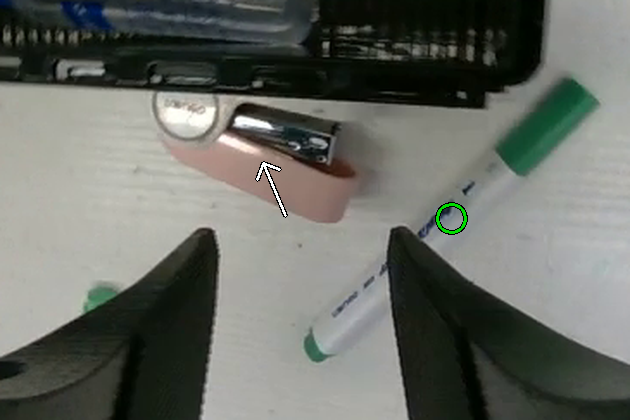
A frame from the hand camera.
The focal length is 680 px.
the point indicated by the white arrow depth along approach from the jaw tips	42 millimeters
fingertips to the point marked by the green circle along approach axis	35 millimeters
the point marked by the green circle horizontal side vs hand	right
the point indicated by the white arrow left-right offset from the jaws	left 12 millimeters
